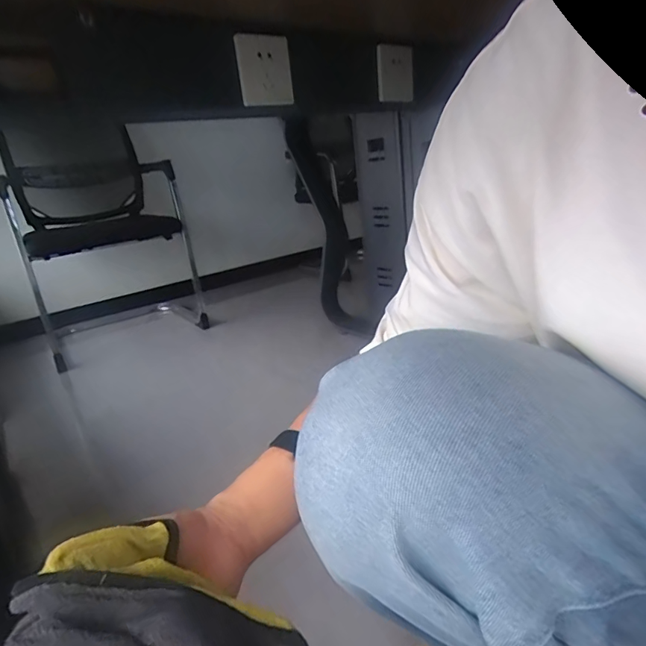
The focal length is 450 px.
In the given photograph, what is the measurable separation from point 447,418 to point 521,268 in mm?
146

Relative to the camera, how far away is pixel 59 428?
1849mm

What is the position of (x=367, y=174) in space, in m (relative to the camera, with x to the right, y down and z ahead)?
(0.127, -0.425, 1.280)

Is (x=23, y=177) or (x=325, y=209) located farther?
(x=23, y=177)

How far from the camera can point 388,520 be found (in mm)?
170

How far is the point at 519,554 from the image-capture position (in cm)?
16.6

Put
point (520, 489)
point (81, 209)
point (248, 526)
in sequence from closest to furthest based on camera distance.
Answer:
point (520, 489), point (248, 526), point (81, 209)

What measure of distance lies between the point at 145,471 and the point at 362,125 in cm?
181.9

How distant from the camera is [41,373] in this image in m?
1.799

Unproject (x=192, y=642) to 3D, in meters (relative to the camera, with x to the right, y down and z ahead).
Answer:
(-0.073, 0.177, 0.247)

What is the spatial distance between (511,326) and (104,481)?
2140 millimetres

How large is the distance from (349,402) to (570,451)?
0.090 m

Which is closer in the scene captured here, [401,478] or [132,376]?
[401,478]

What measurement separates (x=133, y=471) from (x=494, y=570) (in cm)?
223.1

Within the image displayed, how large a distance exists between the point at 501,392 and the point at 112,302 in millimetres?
2271

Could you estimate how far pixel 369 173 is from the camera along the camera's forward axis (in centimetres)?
127.7

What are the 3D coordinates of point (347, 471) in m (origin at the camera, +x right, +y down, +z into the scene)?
(0.010, 0.061, 0.181)

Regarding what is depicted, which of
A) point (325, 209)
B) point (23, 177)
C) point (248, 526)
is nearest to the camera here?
point (248, 526)

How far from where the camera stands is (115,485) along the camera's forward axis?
6.652 feet

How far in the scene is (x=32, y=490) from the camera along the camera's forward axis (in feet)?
5.830

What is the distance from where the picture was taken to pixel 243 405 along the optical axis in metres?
2.473

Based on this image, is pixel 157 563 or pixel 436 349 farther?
pixel 157 563

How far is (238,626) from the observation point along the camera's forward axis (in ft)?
0.851
